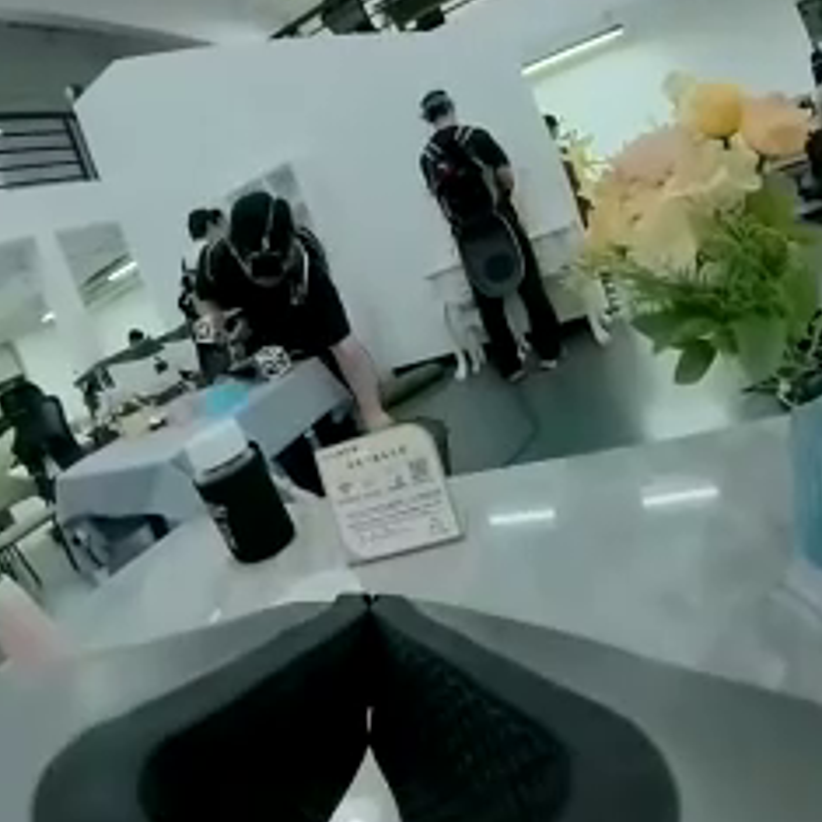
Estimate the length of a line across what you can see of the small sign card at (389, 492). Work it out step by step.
Actual span ≈ 10.9 cm
Endpoints: (334, 509), (442, 478)
Span in the image = sqrt((442 - 334)^2 + (509 - 478)^2) = 112 px
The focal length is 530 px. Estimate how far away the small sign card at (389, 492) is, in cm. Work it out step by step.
Depth = focal length * actual span / span in the image = 530 * 10.9 / 112 = 51.6 cm
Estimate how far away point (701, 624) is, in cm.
26.9
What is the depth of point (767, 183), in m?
0.22
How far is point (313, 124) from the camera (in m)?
3.54
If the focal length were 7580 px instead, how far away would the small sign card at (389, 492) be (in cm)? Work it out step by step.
Depth = focal length * actual span / span in the image = 7580 * 10.9 / 112 = 737.7 cm
